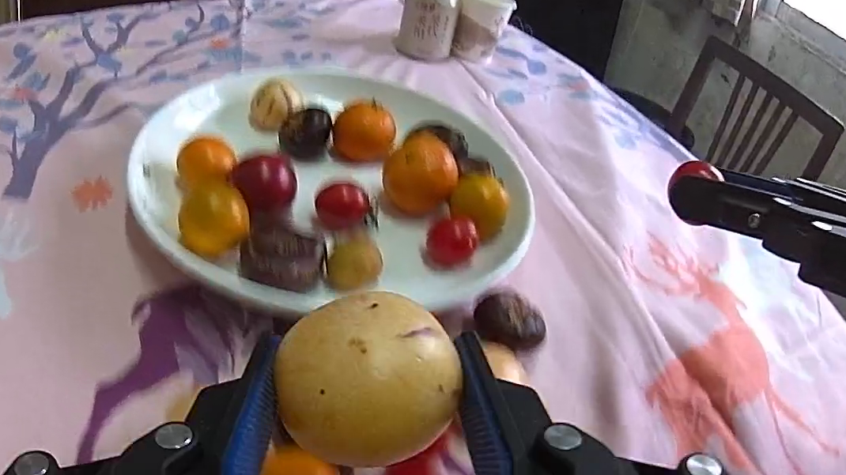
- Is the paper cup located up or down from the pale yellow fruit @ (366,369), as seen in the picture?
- up
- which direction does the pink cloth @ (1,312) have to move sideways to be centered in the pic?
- right
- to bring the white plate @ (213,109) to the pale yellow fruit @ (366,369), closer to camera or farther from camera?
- closer
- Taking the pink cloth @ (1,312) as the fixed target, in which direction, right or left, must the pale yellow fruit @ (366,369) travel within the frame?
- left
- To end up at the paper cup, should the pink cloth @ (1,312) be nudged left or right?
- right
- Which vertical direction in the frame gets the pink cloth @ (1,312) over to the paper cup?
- up
